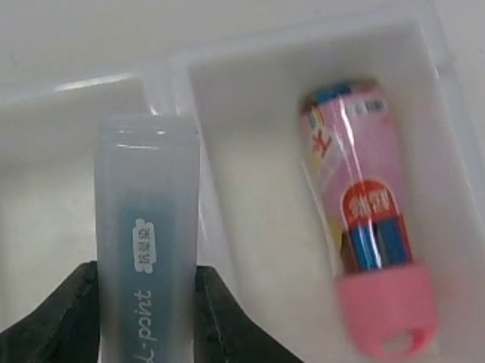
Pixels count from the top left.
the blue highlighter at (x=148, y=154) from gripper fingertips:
35 mm
